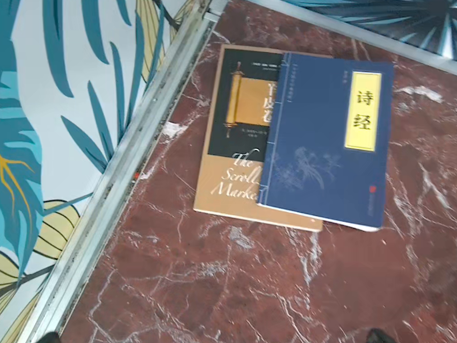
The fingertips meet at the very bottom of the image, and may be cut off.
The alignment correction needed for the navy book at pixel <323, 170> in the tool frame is 12.5 cm right and 6.6 cm down.
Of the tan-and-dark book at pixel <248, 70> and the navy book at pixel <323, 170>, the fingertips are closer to the navy book.
